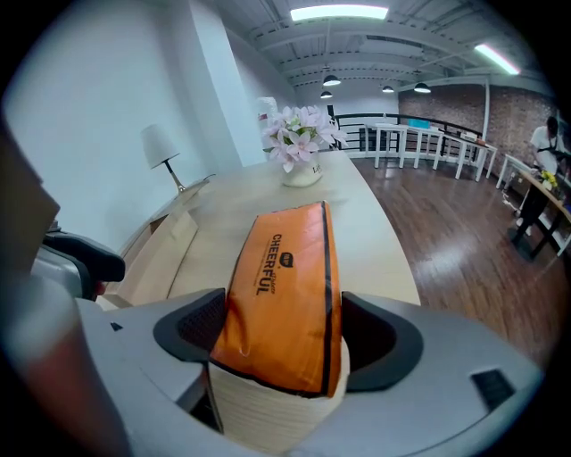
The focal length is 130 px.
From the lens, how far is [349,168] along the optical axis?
0.38 m

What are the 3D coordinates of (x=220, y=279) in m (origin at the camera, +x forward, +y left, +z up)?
(0.183, 0.094, -0.078)

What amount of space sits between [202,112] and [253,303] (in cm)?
132.5

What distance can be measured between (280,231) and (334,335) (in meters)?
0.08

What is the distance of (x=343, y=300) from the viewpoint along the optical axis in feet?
0.22

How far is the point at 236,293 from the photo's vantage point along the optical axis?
0.08 m

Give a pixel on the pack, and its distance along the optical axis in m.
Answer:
(282, 285), 0.073 m

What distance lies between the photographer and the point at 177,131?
68.7 centimetres

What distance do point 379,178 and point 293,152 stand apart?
209.6cm

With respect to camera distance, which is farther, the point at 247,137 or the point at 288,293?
the point at 247,137

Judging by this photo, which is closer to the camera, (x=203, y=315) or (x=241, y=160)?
(x=203, y=315)

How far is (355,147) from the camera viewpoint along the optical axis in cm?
264.3

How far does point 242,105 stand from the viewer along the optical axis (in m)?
0.99

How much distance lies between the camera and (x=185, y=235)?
0.844 ft

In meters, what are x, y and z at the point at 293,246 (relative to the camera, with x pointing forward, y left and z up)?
(0.093, -0.006, -0.013)

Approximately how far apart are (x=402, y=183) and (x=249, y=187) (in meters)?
2.12

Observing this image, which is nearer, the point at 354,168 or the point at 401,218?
the point at 354,168

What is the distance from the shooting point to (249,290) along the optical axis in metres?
0.08
